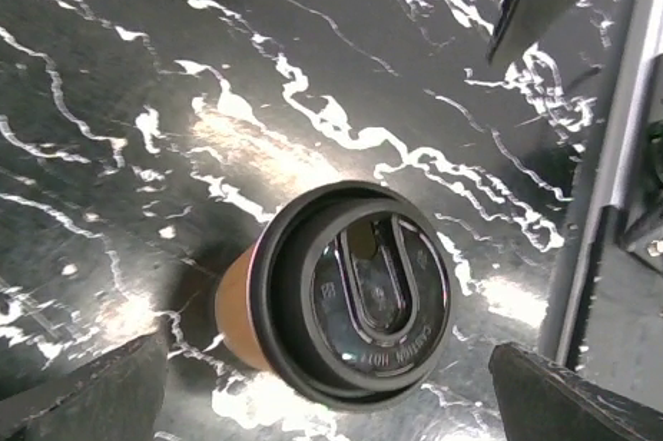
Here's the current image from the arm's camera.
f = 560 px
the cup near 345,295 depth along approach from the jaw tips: 4.3 cm.
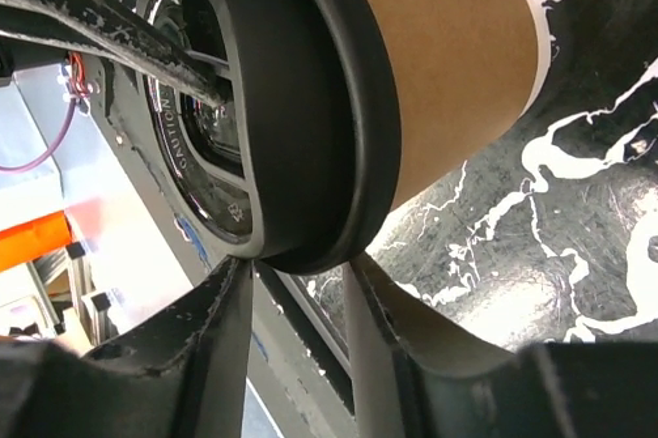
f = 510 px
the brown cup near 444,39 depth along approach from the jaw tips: 1.7 cm.
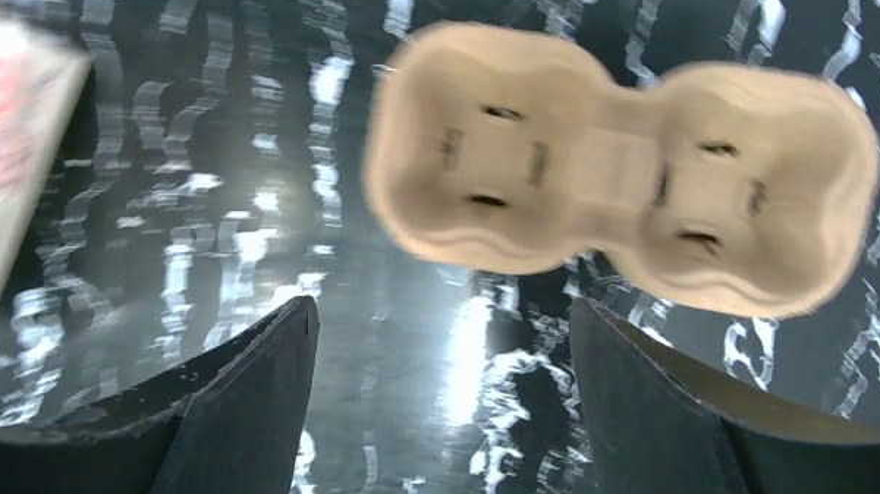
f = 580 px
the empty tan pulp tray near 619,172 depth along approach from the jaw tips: 9.8 cm.
